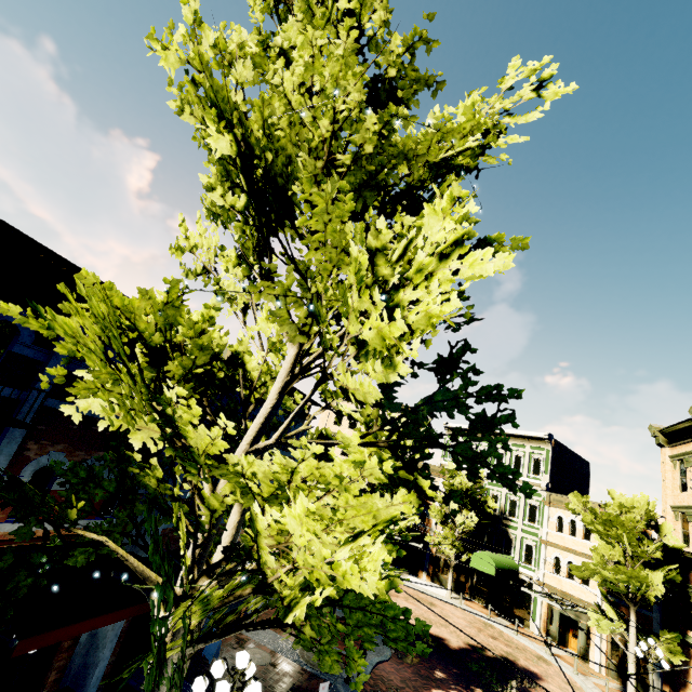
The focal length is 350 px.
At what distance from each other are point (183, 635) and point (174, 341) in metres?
4.59

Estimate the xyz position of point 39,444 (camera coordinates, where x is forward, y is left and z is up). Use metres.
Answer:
(7.36, 6.52, -2.10)

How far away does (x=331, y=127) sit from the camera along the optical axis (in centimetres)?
589

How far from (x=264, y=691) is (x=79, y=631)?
737 centimetres

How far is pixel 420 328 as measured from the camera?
3.96 metres

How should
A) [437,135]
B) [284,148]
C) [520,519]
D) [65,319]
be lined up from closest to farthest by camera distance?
1. [65,319]
2. [284,148]
3. [437,135]
4. [520,519]

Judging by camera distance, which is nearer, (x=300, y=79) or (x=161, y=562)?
(x=161, y=562)

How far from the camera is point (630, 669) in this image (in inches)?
696

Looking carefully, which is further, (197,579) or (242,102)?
(242,102)

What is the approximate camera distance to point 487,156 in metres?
8.97

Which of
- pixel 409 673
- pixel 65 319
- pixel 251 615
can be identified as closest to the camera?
pixel 65 319

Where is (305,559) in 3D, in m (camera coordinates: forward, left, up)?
(3.66, 0.43, -2.26)

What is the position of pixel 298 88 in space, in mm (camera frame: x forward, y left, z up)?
(6469, 879, 4821)

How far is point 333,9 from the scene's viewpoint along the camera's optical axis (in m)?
5.88

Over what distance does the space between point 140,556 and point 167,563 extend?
8.57 metres

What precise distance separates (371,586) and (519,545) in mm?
31515

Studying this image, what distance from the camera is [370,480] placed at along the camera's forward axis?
3.98 m

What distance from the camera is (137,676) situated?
10016mm

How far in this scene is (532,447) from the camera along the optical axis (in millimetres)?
30266

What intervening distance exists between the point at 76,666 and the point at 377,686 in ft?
34.3

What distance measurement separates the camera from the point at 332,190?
13.0 feet

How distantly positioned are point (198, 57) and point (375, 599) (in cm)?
808

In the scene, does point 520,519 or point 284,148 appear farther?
point 520,519
